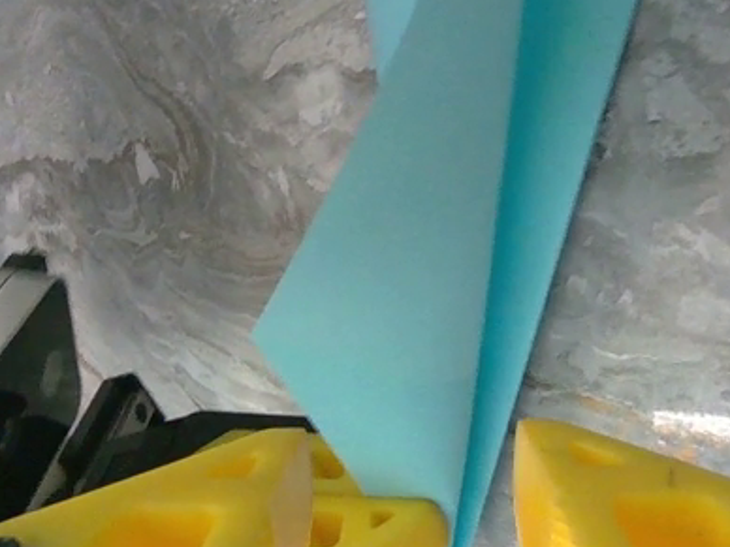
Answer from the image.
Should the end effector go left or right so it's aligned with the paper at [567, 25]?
Right

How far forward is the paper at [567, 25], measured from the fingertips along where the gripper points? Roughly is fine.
0.07 meters

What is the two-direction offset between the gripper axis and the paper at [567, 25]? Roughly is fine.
Right: 0.03 meters, then up: 0.04 meters

